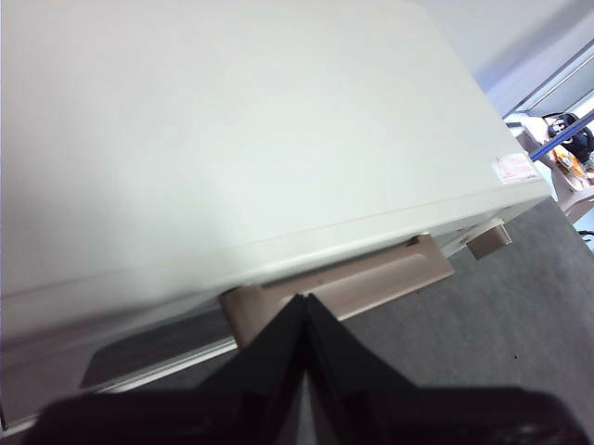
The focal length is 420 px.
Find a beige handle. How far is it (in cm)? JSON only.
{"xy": [353, 282], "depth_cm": 20.1}
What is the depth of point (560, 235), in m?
0.73
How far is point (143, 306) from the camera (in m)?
0.14
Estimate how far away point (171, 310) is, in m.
0.15
